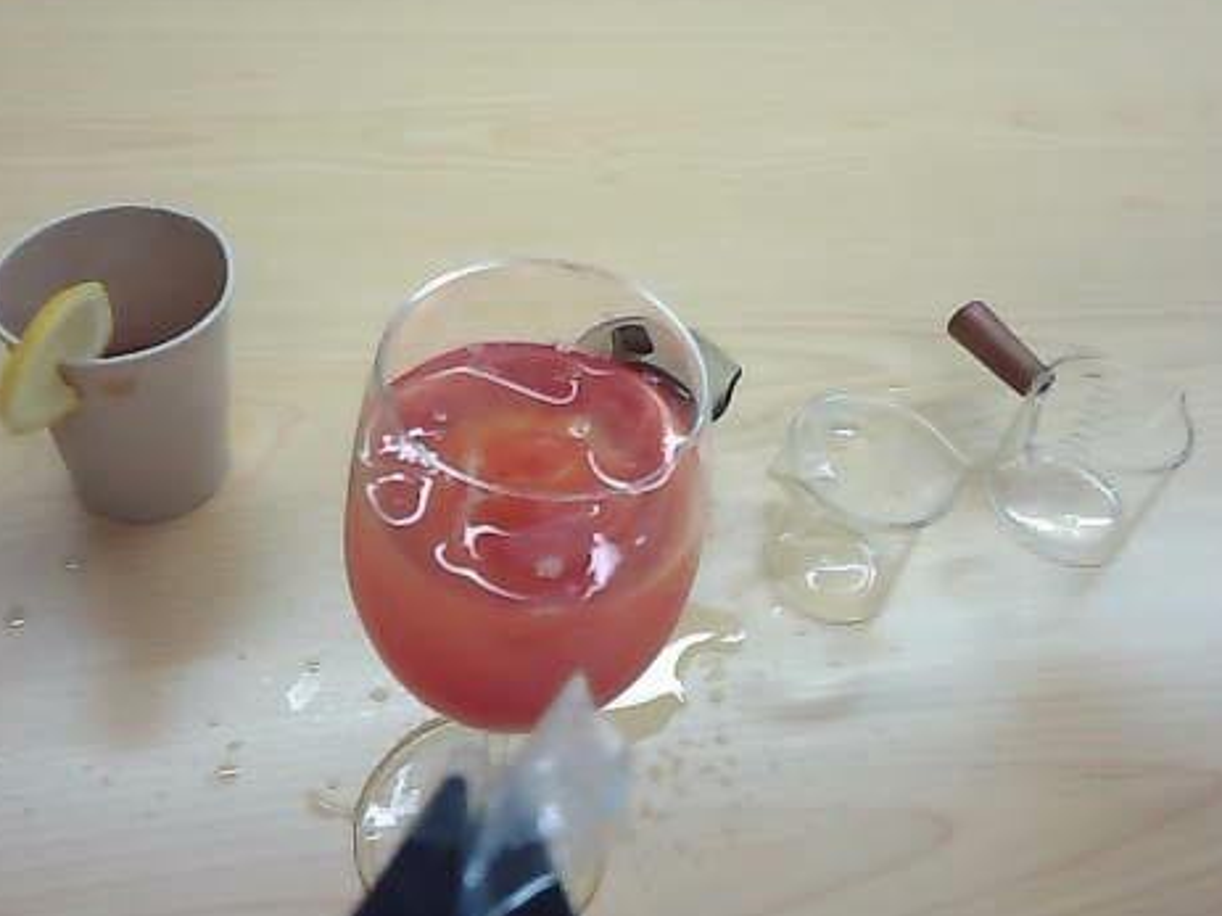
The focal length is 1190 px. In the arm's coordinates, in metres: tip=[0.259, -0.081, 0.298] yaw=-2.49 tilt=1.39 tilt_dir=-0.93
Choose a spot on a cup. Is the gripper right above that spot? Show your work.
Cup: at (141, 447)
Spot straight below the gripper: below the image
Offset right in the image ≈ -0.129 m
Offset up in the image ≈ 0.235 m
Image right, in the arm's axes = (cos(yaw), sin(yaw)) = (cos(-2.49), sin(-2.49)) = (-0.795, -0.606)
Image up, in the arm's axes = (-sin(yaw), cos(yaw)) = (0.606, -0.795)
Move = offset right · image right + offset up · image up = -0.129 · (-0.795, -0.606) + 0.235 · (0.606, -0.795) = (0.245, -0.109) m
Goal = tip + move = (0.259, -0.081) + (0.245, -0.109) = (0.504, -0.190) m
Length of the move = √(0.245² + (-0.109)²) = 0.268 m
Lined up (within 0.02 m)? 0.268 ≥ 0.02, so no
